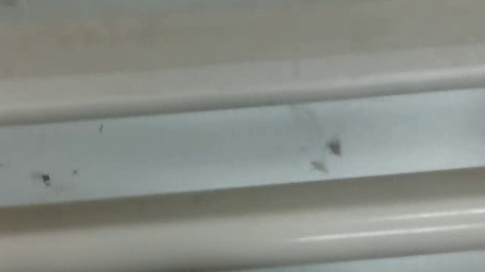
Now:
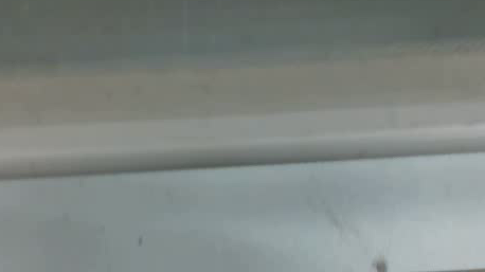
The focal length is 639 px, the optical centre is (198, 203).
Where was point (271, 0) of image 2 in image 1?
out of view
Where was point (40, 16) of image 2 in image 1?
out of view
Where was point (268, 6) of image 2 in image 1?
out of view
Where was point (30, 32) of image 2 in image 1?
out of view
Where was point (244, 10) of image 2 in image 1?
out of view
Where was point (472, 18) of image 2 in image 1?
out of view
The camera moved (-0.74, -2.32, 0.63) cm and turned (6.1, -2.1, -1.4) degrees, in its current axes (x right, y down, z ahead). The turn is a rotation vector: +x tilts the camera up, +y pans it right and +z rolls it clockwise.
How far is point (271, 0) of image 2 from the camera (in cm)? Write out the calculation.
In image 1: out of view, so can't triangulate
Estimated depth ≈ 33.7 cm
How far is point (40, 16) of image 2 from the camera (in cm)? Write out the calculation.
In image 1: out of view, so can't triangulate
Estimated depth ≈ 33.7 cm
